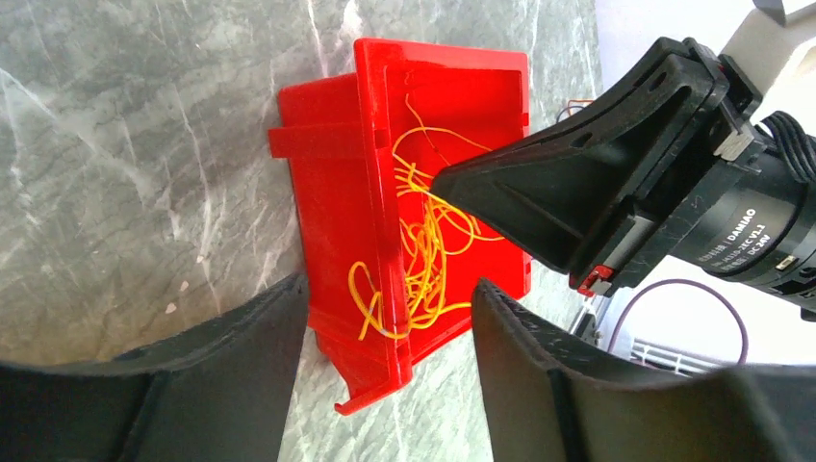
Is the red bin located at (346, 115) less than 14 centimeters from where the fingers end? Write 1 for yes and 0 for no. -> 1
